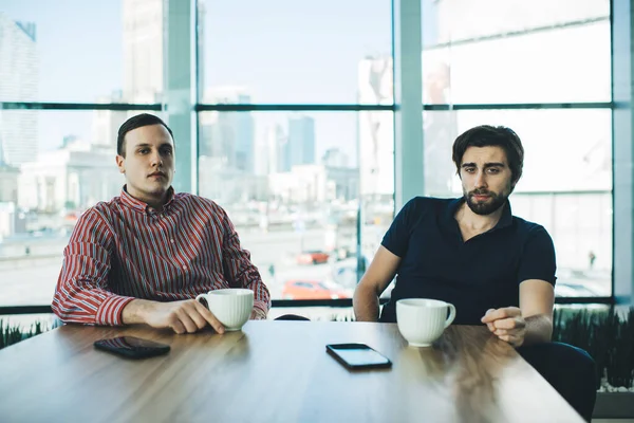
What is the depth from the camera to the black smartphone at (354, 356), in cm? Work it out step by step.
Edge pixels: (325, 346), (391, 364)
Physical size parallel to the image plane ≈ 13.1 cm
Size in pixels = √((391 − 325)² + (364 − 346)²) = 68 px
Focal length ≈ 530 px
Distance = focal length × physical size ÷ size in pixels = 530 × 13.1 ÷ 68 = 102.1 cm
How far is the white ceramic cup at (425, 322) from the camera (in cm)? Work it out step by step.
Edge pixels: (396, 317), (455, 317)
Physical size parallel to the image plane ≈ 12.3 cm
Size in pixels = 455 − 396 = 59 px
Distance = focal length × physical size ÷ size in pixels = 530 × 12.3 ÷ 59 = 110.5 cm
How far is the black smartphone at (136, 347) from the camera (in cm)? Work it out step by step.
Edge pixels: (95, 341), (166, 354)
Physical size parallel to the image plane ≈ 14.3 cm
Size in pixels = √((166 − 95)² + (354 − 341)²) = 72 px
Distance = focal length × physical size ÷ size in pixels = 530 × 14.3 ÷ 72 = 105.3 cm
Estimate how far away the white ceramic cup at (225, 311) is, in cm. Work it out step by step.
Edge pixels: (195, 298), (254, 298)
Physical size parallel to the image plane ≈ 13.3 cm
Size in pixels = 254 − 195 = 59 px
Distance = focal length × physical size ÷ size in pixels = 530 × 13.3 ÷ 59 = 119.5 cm
